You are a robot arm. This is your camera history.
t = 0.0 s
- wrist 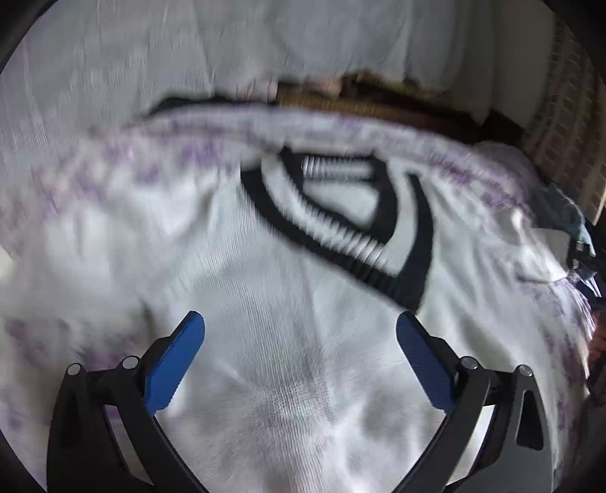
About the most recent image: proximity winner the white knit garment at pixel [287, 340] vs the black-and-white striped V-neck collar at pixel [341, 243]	white knit garment
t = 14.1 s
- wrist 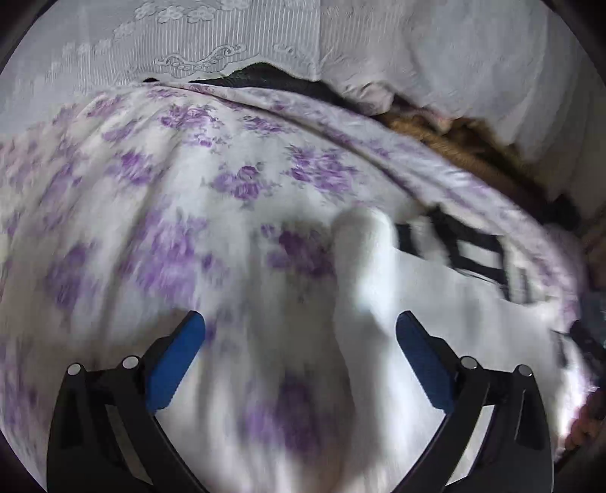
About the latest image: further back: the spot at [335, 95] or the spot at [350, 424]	spot at [335, 95]
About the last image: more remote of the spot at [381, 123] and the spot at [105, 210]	spot at [381, 123]
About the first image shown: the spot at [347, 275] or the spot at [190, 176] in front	spot at [347, 275]
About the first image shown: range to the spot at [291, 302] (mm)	151
